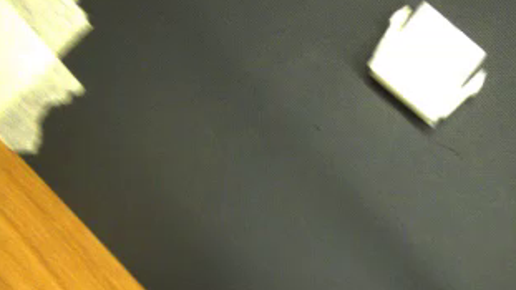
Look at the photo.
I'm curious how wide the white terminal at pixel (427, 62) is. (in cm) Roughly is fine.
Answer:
The width across the white terminal at pixel (427, 62) works out to 3 cm.
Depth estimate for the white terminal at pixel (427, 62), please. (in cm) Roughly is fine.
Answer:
The white terminal at pixel (427, 62) is at a depth of 26 cm.
